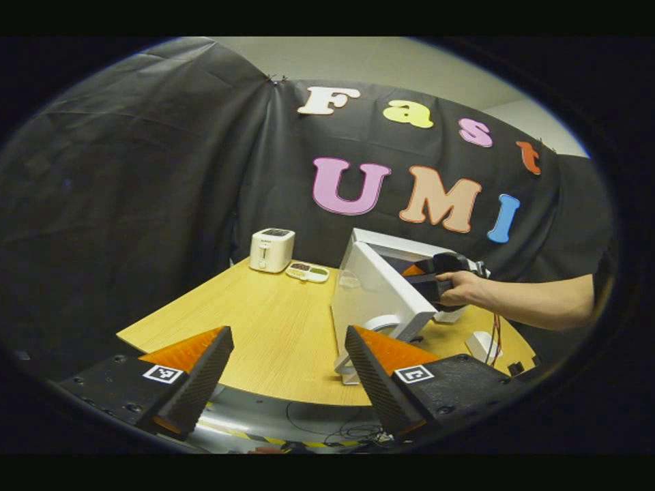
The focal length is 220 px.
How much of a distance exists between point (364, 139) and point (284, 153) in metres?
0.344

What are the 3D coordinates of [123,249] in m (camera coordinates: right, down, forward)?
(-0.535, 0.010, 0.391)

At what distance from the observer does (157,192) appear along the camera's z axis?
46.0 centimetres

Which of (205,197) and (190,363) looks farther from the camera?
(205,197)

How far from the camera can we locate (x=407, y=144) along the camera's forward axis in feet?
2.553

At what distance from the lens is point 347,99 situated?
74.5cm

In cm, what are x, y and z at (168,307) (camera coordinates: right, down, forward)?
(-33.3, 15.2, 35.5)

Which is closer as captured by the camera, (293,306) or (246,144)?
(293,306)

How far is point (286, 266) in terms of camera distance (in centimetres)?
83.2

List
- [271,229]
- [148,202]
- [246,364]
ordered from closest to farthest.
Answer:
[246,364] → [148,202] → [271,229]

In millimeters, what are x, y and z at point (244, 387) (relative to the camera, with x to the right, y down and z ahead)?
(-113, 244, 243)

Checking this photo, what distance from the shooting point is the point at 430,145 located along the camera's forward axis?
76.5cm

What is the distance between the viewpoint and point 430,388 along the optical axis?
0.061 m

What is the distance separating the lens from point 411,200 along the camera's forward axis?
0.838m

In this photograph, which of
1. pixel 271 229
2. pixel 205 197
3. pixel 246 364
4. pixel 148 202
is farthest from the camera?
pixel 271 229

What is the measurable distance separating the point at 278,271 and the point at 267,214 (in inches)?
12.90

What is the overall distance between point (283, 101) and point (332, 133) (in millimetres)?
294

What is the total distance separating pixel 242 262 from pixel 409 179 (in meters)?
0.755

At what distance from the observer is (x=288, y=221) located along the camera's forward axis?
924mm

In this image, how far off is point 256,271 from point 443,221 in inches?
31.10

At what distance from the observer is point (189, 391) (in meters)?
0.056

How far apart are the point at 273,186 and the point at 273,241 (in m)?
0.343
